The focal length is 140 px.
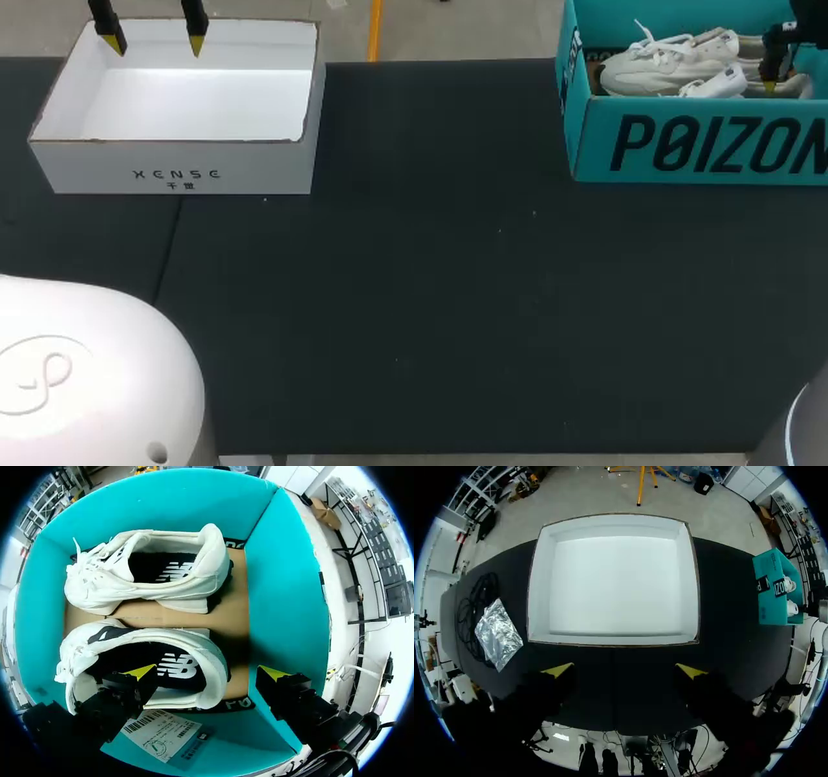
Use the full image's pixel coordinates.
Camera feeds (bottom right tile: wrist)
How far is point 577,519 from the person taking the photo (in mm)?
245

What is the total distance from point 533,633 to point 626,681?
0.28 metres

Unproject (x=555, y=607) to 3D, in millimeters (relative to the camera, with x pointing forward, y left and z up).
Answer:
(351, 191, 31)

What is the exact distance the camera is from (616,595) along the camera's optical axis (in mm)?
349

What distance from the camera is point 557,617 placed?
1.152 feet

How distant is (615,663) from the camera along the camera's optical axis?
35.6cm

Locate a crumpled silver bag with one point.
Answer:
(499, 636)

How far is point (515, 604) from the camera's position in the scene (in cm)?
35.5

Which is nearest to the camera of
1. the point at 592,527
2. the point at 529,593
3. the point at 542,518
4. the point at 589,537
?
the point at 529,593

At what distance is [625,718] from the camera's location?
1.183 feet

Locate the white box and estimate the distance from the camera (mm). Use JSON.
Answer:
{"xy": [615, 640], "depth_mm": 275}

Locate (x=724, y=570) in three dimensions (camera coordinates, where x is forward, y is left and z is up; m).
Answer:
(0.346, -0.345, 0.163)

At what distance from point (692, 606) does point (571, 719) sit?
1.718 feet

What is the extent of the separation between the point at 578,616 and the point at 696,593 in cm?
29.4

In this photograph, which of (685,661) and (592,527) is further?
(685,661)

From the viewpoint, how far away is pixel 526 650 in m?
0.36

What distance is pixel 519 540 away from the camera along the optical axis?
53.3cm

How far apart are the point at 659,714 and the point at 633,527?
55.8cm

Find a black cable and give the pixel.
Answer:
(469,605)

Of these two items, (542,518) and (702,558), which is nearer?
(702,558)
